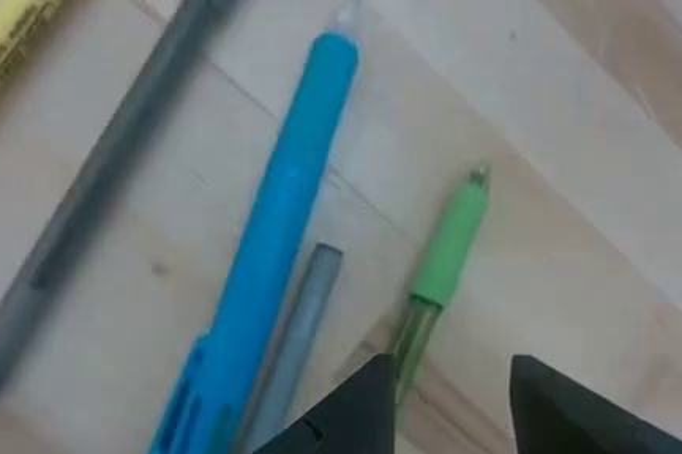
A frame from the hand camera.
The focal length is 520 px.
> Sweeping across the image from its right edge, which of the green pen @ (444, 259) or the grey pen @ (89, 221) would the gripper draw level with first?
the green pen
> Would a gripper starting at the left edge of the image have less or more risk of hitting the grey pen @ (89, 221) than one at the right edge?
more
